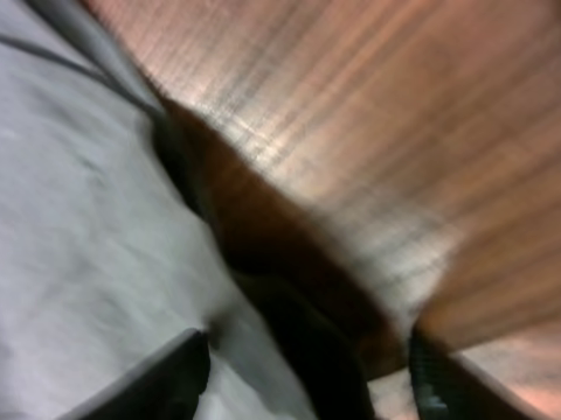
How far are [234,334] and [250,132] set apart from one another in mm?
59

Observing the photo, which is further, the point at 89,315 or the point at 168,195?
the point at 89,315

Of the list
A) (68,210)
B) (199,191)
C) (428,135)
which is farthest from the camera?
(68,210)

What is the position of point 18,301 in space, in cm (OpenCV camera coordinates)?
(-10.4, 3.7, 15.9)

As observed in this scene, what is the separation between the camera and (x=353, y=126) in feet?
0.232

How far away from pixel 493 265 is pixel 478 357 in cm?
2.6

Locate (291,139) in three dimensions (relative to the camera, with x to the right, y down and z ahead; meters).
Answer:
(0.002, -0.014, 0.077)

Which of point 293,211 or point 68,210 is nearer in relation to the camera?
point 293,211

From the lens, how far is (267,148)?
81mm

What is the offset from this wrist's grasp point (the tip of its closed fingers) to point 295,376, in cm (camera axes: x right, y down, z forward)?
(-0.3, 1.4, 1.6)

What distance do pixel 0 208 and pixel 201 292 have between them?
0.265ft

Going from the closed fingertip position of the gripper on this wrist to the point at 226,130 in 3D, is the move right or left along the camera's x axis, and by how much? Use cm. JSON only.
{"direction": "left", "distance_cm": 1.9}

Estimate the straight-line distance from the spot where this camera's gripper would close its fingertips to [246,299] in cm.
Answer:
2.1

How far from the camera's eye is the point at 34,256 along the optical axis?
14.0 centimetres

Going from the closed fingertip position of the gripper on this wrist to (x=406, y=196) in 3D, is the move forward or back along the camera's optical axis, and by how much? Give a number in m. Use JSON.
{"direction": "back", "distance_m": 0.021}

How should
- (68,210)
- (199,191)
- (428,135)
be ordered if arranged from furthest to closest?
(68,210) → (199,191) → (428,135)

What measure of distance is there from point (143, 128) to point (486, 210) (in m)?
0.077

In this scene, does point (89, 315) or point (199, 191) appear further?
point (89, 315)

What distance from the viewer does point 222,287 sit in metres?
0.105

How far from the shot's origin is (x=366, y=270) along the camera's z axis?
0.085 metres

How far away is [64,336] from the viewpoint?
0.154 meters

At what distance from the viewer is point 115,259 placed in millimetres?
121

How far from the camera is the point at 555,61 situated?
5.3 centimetres

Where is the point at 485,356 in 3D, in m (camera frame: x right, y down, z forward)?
(0.047, 0.034, 0.083)

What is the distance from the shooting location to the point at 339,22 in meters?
0.063

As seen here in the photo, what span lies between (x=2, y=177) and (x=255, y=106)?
9.7cm

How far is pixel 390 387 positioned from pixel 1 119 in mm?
134
